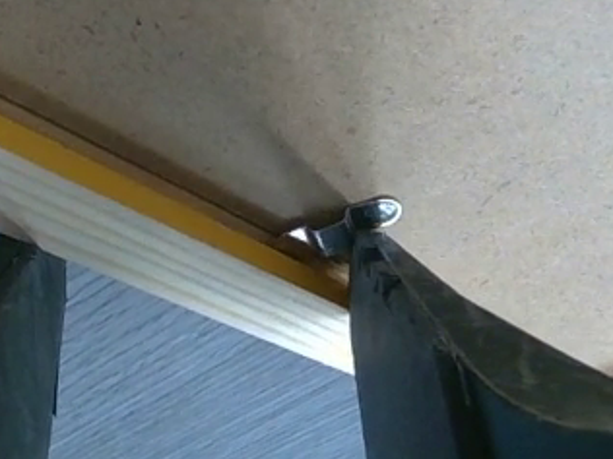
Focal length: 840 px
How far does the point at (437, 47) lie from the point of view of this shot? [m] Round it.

0.13 meters

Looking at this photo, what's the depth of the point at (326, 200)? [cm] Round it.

16 centimeters

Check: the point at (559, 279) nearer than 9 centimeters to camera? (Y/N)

N

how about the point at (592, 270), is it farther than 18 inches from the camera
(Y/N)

N

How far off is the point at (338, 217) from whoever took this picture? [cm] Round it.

16 centimeters

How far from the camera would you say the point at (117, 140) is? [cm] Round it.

13 centimeters

